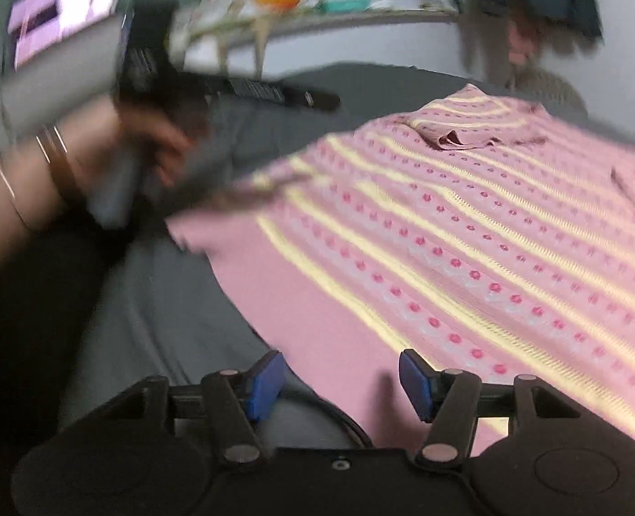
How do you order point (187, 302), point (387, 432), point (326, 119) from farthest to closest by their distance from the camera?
point (326, 119), point (187, 302), point (387, 432)

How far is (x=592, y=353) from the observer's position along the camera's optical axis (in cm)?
14.7

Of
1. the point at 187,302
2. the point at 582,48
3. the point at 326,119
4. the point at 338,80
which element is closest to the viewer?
the point at 187,302

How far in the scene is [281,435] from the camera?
0.512 feet

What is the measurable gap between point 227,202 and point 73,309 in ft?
0.592

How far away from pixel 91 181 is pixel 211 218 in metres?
0.125

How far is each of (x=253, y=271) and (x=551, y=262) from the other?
8.85 inches

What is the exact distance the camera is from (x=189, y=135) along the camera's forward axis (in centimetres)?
22.2

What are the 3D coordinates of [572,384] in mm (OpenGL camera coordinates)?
(142, -69, -138)

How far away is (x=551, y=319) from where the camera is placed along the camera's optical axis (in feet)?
0.564

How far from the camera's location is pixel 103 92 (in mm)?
486

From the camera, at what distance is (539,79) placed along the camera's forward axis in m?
1.249

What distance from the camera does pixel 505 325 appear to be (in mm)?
178

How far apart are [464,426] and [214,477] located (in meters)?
0.051

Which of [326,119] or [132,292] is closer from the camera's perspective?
[132,292]

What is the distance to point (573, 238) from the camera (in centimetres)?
21.8

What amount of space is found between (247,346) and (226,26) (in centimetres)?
79.4

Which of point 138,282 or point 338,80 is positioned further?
point 338,80

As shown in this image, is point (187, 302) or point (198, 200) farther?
point (198, 200)

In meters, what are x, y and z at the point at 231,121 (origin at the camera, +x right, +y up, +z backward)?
(-0.158, 0.248, -0.563)

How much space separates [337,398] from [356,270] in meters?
0.093

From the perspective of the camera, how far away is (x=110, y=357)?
0.207 metres

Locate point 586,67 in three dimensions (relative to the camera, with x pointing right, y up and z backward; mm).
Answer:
(1261, 955, -1021)
